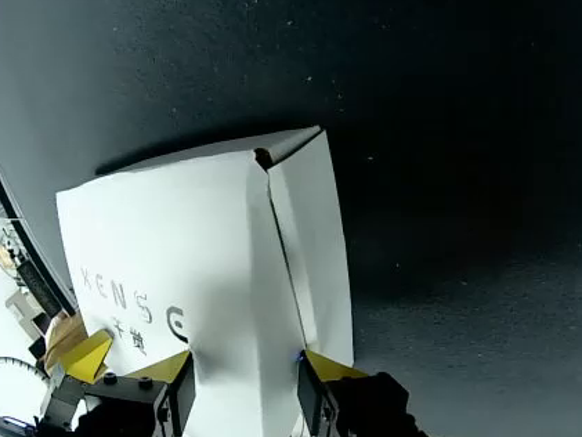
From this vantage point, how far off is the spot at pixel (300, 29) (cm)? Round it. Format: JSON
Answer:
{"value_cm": 9}
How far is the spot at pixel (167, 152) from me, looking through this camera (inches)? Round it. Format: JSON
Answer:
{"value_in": 6}
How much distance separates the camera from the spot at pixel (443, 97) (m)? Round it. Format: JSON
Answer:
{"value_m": 0.08}
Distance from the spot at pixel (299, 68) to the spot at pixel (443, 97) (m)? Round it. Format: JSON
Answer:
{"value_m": 0.05}
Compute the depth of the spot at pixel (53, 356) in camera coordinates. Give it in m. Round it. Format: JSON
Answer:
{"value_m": 1.41}
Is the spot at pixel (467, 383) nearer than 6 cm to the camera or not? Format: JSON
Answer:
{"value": false}
